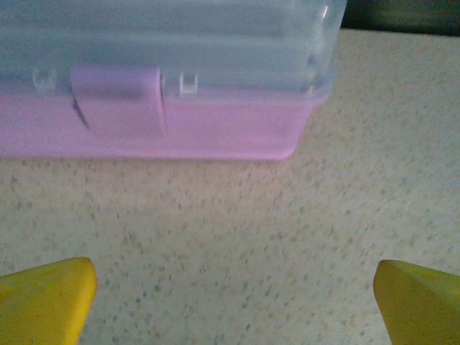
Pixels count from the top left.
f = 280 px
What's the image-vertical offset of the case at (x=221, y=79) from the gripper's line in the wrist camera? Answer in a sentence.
That's 46 millimeters up, gripper frame.
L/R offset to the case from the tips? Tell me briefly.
9 millimeters to the left, more or less.
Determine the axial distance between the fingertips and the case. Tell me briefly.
Approx. 105 millimeters.
